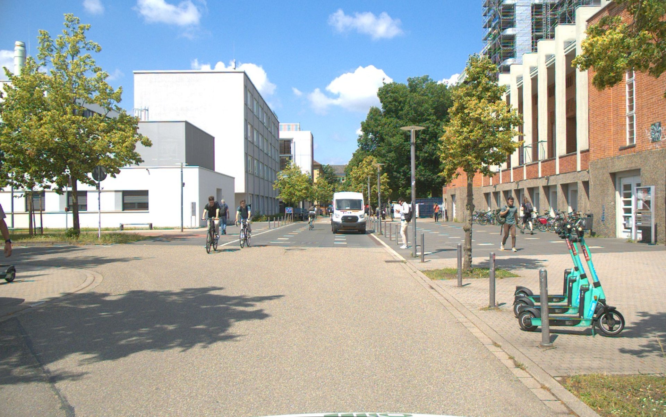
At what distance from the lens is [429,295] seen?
31.5ft

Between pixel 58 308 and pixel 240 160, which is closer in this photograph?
pixel 58 308

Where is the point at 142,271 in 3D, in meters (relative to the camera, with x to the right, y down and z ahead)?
(-4.47, 1.45, 12.79)

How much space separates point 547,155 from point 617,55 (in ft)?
110

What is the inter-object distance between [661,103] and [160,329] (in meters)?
18.5

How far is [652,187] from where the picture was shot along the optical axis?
18615 mm

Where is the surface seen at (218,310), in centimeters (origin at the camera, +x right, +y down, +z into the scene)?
(-174, 146, 814)

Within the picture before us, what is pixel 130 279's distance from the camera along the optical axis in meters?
11.4

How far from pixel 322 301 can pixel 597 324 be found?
4.03 meters

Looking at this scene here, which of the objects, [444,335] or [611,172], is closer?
[444,335]

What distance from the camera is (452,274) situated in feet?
42.1

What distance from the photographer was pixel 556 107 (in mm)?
33191

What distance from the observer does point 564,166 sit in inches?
1272

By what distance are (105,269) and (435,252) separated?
9.80 metres

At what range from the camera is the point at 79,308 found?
823 cm

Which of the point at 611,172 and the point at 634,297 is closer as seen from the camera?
the point at 634,297

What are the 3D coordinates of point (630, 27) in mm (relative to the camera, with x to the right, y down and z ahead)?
(2251, -1301, 4323)

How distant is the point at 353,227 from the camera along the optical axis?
33.0 m

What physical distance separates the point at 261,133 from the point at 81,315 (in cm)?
6949

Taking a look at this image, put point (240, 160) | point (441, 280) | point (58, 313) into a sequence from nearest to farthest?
point (58, 313) < point (441, 280) < point (240, 160)

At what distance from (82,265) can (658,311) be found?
13017mm

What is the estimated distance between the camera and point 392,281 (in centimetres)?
1145

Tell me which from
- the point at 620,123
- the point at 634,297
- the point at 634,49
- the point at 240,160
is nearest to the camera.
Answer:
the point at 634,49
